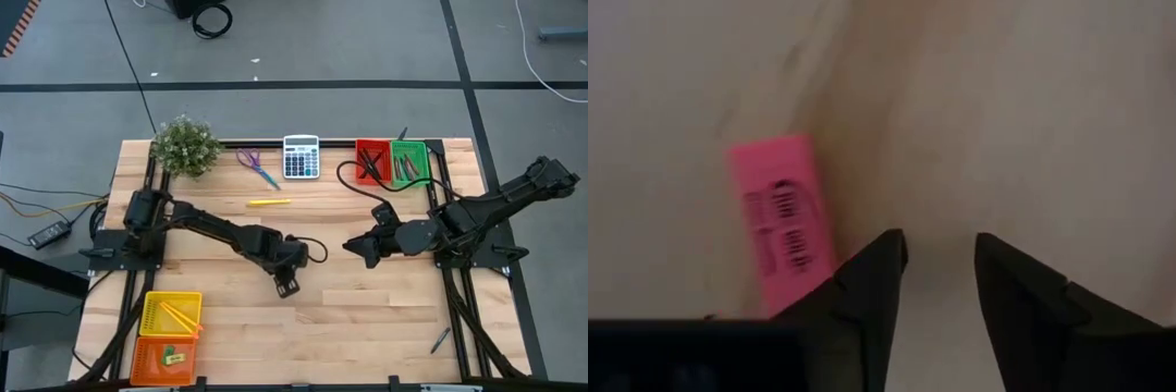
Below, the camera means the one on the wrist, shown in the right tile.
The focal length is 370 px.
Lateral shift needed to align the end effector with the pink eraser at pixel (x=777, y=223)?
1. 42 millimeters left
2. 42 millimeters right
1. 42 millimeters left
